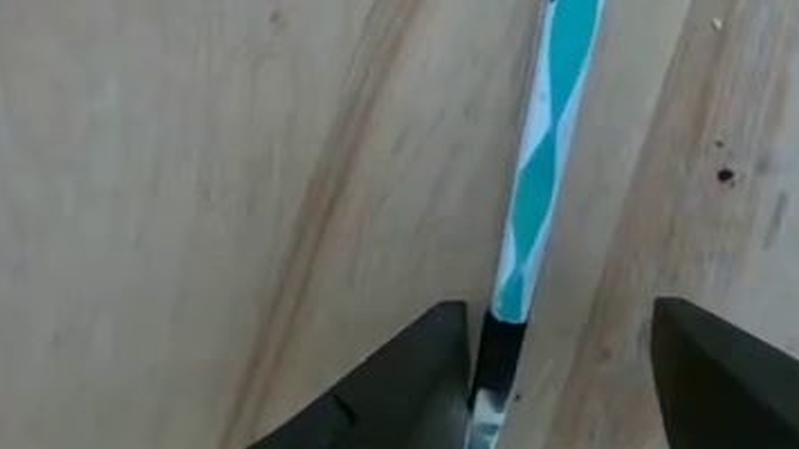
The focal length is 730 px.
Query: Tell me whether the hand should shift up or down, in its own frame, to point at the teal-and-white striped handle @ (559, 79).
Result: Up.
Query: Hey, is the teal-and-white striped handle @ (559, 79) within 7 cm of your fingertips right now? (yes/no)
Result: Yes.
